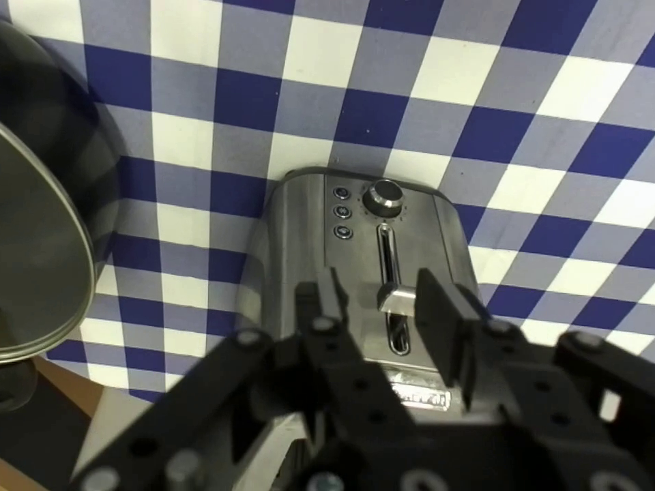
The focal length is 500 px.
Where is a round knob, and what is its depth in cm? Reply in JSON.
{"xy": [384, 196], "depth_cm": 33.3}
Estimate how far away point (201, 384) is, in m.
0.102
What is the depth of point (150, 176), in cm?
39.6
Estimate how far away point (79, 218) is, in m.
0.283
